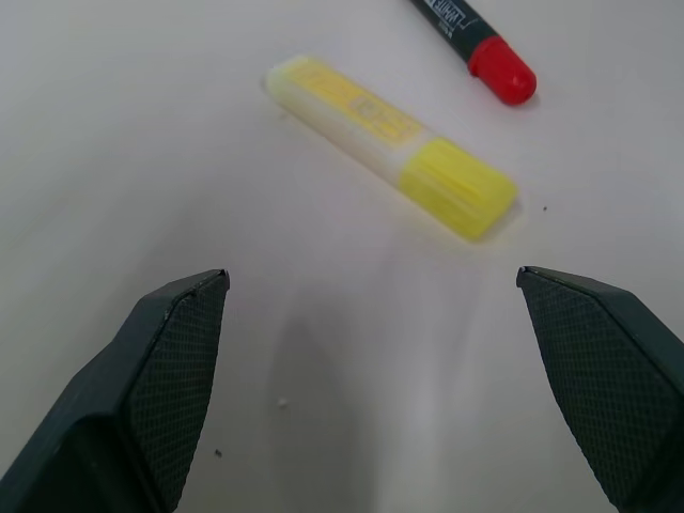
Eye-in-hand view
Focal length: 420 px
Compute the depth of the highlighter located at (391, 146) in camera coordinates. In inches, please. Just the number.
6.1

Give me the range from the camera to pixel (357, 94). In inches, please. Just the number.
6.6

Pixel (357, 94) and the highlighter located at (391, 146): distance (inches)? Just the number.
1.2

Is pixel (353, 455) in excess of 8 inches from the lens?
No.

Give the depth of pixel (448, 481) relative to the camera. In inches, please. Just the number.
4.0

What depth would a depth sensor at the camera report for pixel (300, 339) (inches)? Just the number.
4.8

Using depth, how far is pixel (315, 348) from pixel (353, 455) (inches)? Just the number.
1.2

